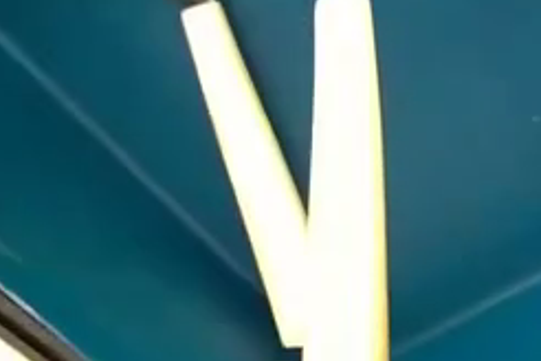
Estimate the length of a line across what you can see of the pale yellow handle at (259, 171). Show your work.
Real size ≈ 1.5 cm
Endpoints: (232, 180), (284, 163)
Apparent size = √((284 - 232)² + (180 - 163)²) = 55 px
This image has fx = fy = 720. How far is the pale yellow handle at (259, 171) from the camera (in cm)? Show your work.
Distance = focal length × real size / apparent size = 720 × 1.5 / 55 = 19.6 cm
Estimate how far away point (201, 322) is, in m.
0.22
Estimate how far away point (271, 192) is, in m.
0.19
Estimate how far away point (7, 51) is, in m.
0.20
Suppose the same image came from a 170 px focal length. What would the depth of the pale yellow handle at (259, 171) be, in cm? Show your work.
Distance = focal length × real size / apparent size = 170 × 1.5 / 55 = 4.6 cm
